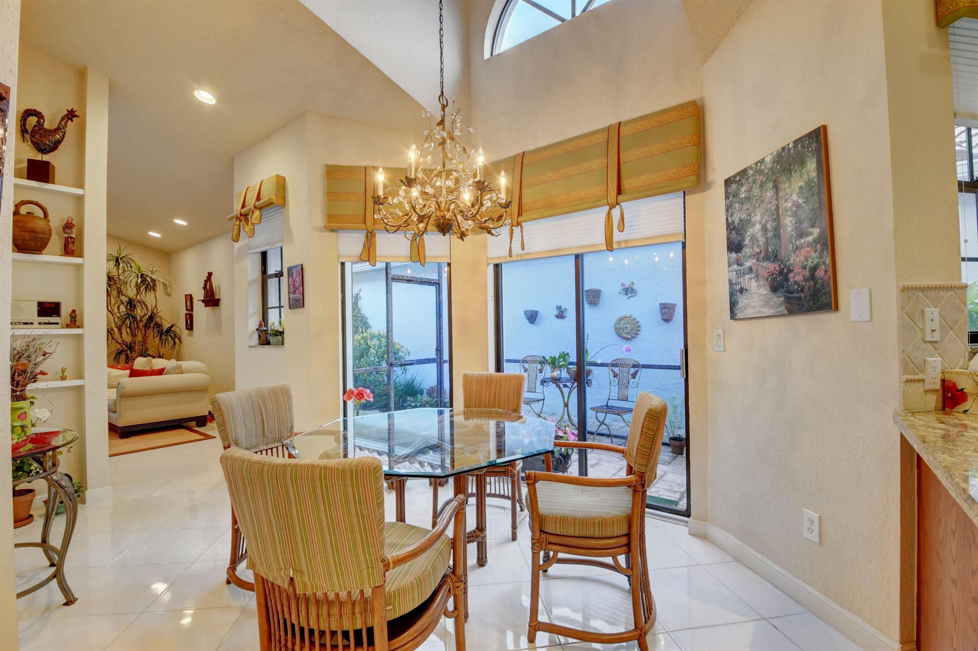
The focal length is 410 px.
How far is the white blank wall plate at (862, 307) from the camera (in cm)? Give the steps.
Endpoints: (860, 288), (861, 322)
Real size ≈ 12.2 cm
Size in the image = √((861 - 860)² + (322 - 288)²) = 34 px
Depth = focal length × real size / size in the image = 410 × 12.2 / 34 = 147.1 cm
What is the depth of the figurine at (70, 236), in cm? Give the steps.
Endpoints: (69, 216), (71, 257)
Real size ≈ 29.2 cm
Size in the image = √((71 - 69)² + (257 - 216)²) = 41 px
Depth = focal length × real size / size in the image = 410 × 29.2 / 41 = 292.0 cm
